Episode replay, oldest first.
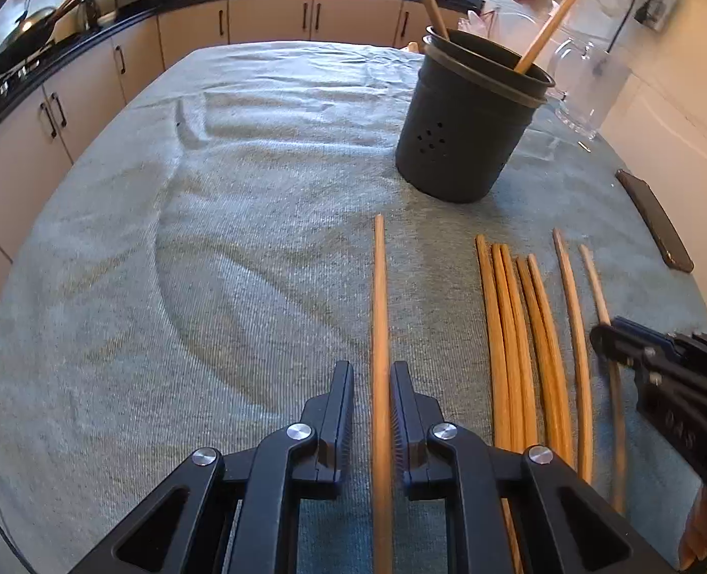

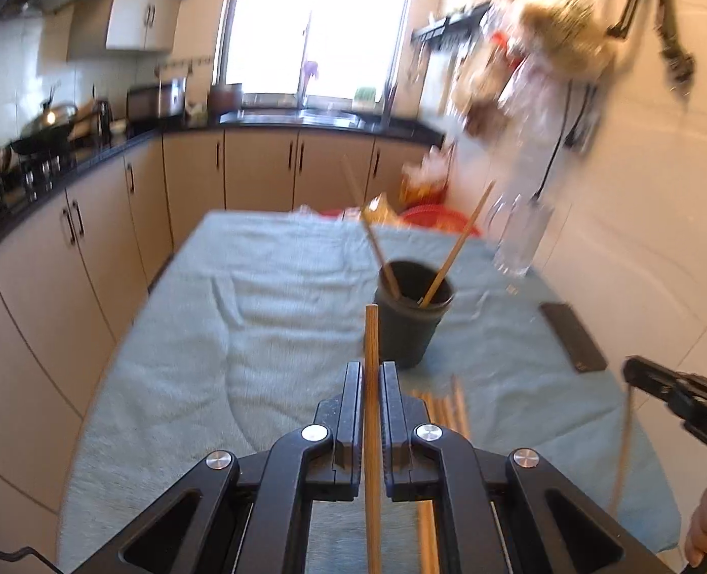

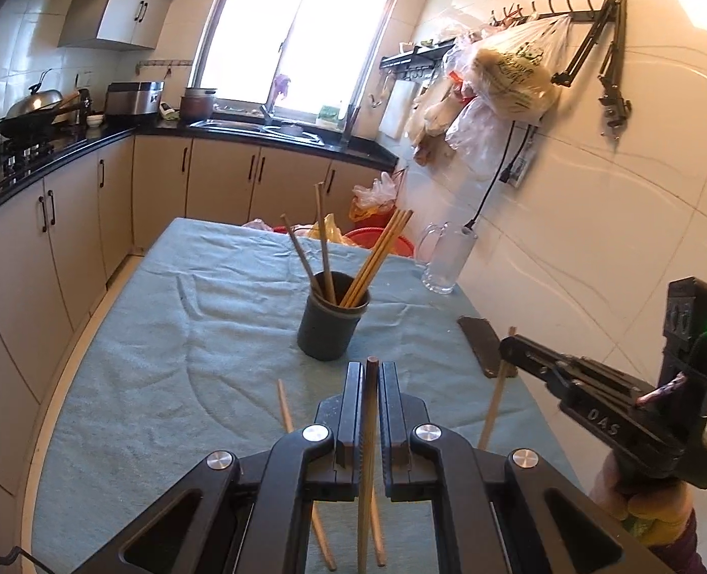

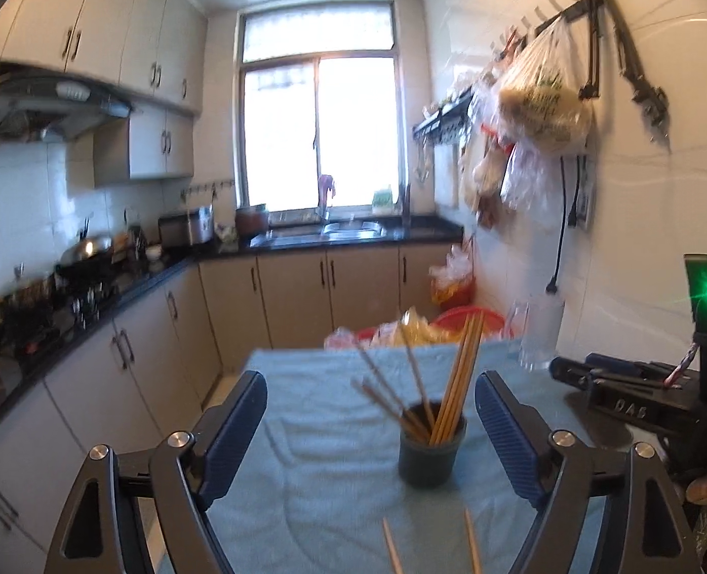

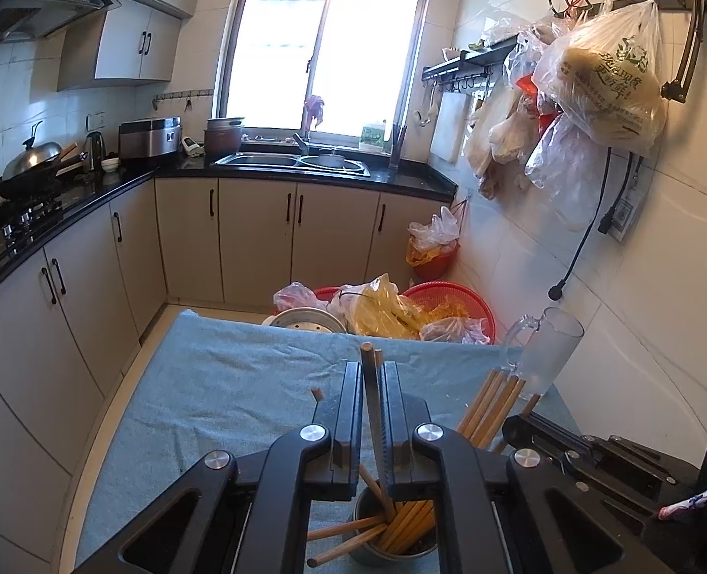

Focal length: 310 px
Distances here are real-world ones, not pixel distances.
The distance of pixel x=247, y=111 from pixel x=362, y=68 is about 748 mm.
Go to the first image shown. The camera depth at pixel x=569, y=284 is 167 mm.
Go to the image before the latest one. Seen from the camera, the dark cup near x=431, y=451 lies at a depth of 307 mm.
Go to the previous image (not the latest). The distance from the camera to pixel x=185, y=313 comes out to 1395 mm.
